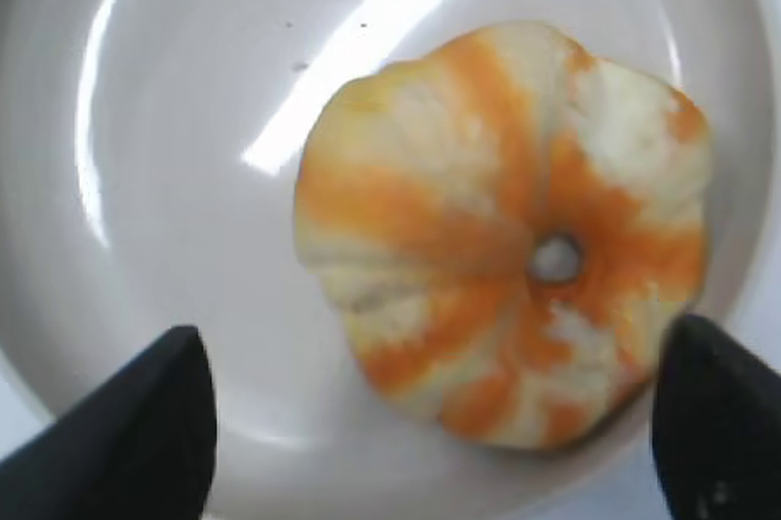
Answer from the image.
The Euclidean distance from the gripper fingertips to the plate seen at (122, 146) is 14.0 cm.
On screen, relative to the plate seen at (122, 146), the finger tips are lower.
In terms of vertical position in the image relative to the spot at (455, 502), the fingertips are further up.
